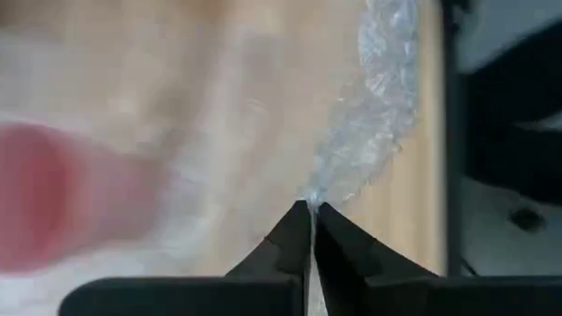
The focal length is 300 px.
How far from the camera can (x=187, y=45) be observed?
0.954 feet

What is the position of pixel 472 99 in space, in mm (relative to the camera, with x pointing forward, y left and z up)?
(267, -174, 54)

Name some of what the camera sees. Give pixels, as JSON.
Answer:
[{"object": "wrap", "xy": [367, 114]}]

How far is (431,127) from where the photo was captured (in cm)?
26.7

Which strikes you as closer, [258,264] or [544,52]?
[258,264]

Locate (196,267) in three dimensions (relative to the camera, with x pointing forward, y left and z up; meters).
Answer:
(0.255, 0.072, -0.094)

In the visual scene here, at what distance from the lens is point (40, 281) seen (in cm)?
25.7

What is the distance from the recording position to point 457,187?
25.6 centimetres

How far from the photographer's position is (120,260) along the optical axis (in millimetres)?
258

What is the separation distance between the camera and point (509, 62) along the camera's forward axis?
0.269 meters

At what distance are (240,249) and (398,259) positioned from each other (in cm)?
21.0

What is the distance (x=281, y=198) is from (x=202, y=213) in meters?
0.071

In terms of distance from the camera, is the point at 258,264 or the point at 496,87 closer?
the point at 258,264

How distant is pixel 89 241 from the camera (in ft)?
0.847

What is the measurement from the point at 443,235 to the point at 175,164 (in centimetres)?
24.3

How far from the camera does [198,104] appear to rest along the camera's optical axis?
0.280 meters

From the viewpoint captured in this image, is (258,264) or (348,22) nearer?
(258,264)

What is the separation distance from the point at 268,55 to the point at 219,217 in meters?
0.157
